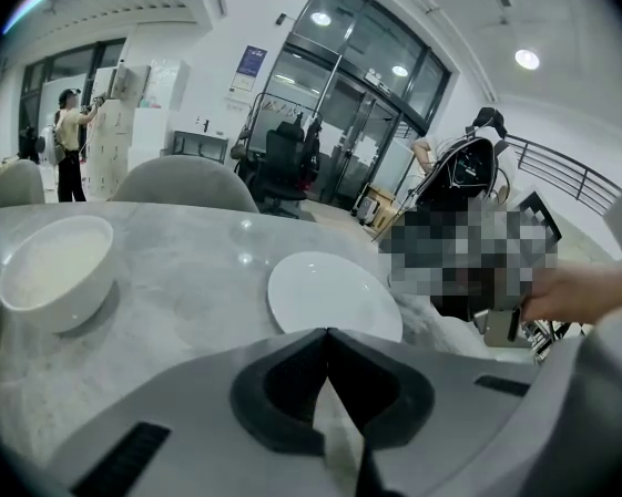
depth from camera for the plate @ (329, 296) approx. 18.5 cm
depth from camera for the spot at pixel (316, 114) approx. 234.7 cm
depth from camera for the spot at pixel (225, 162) approx. 228.3 cm
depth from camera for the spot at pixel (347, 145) approx. 294.5 cm
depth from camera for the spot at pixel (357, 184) approx. 346.6 cm
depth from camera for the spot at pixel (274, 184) approx. 180.0 cm
